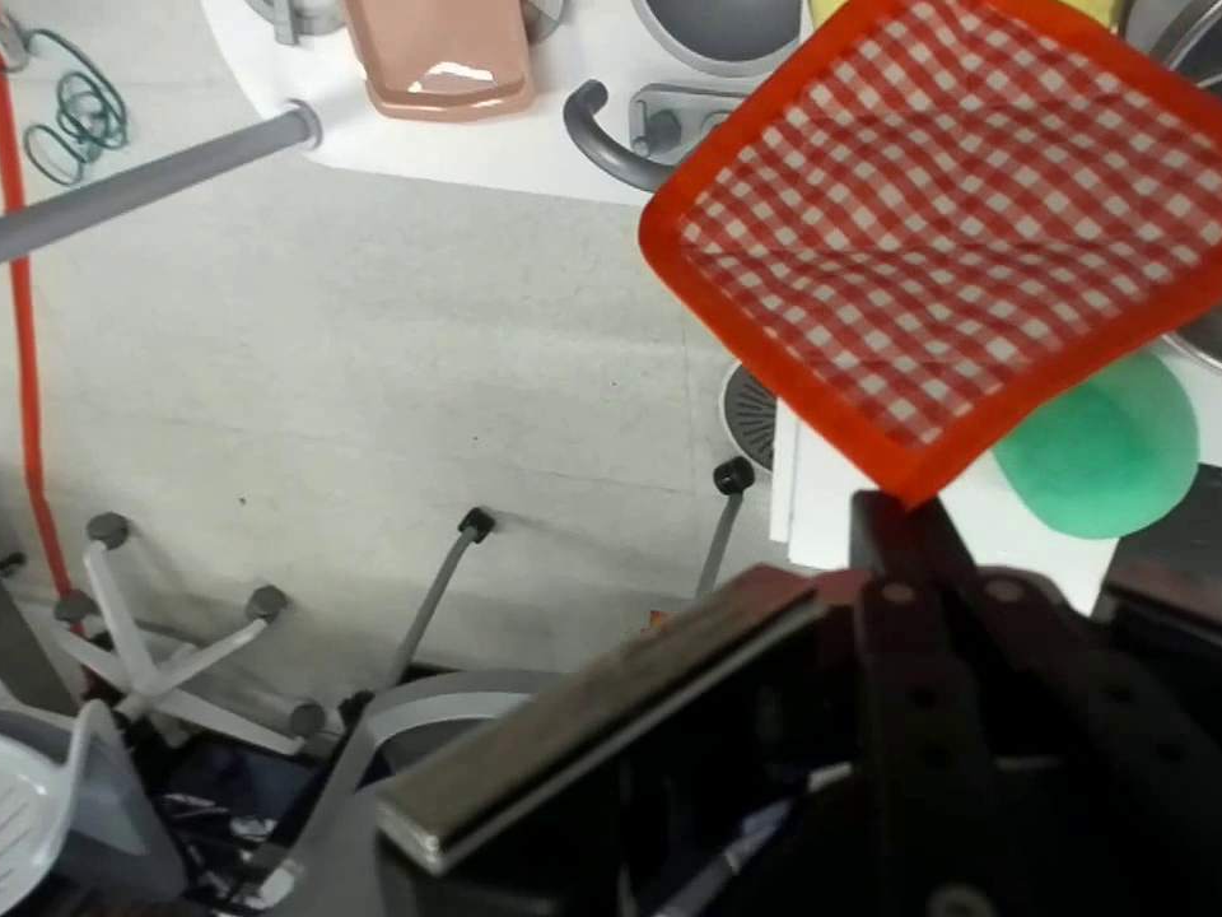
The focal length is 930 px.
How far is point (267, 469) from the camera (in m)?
1.765
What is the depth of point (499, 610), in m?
1.809
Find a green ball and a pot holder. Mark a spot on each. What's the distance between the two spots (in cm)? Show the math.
Green ball: at (1101, 454), depth ≈ 29.1 cm
Pot holder: at (993, 278), depth ≈ 15.8 cm
Offset in the image plane ≈ 7.6 cm
Depth offset = 29.1 − 15.8 = 13.3 cm
Straight-line distance = √(offset in the image plane² + depth offset²) = √(7.6² + 13.3²) = 15.3 cm
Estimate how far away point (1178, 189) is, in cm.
15.5
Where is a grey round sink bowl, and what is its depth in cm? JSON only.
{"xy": [727, 36], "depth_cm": 66.9}
